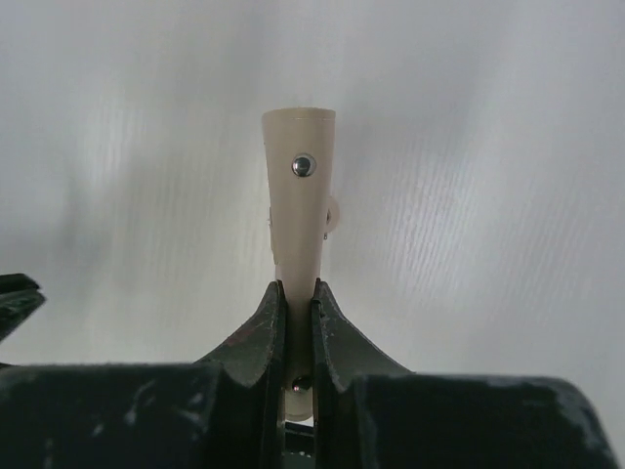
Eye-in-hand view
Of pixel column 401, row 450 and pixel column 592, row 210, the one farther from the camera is pixel column 592, row 210.
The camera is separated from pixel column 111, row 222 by 24cm.
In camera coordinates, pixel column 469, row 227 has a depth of 23cm.
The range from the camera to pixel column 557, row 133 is 22cm.
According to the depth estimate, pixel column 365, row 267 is 24cm from the camera.
